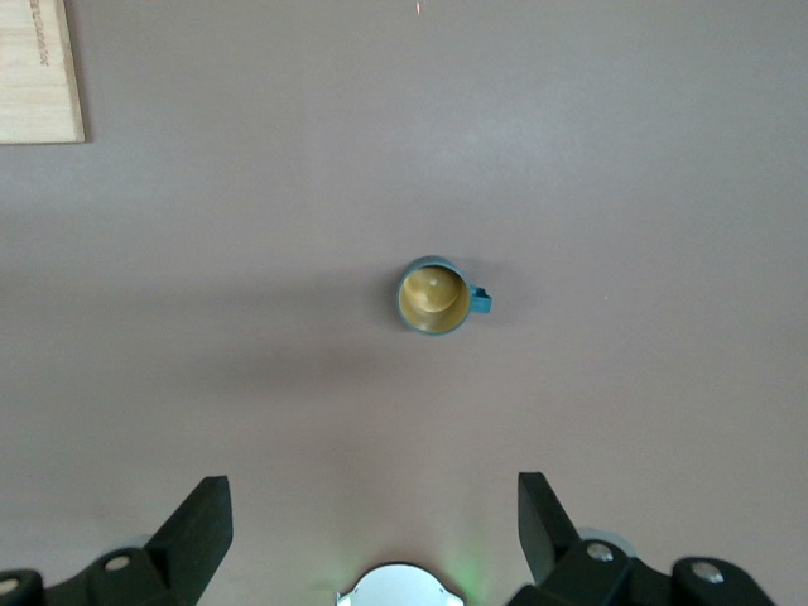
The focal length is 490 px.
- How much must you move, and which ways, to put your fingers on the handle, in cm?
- 9.8 cm to the right, then 1.8 cm up, then 39.1 cm forward
